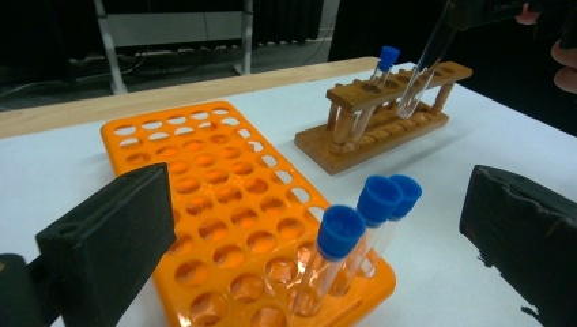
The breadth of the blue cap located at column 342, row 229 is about 1.4 centimeters.
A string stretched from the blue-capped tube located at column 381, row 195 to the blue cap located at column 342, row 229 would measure 2.5 centimeters.
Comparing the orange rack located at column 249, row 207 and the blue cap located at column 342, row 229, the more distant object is the orange rack.
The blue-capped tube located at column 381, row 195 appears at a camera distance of 12.2 centimeters.
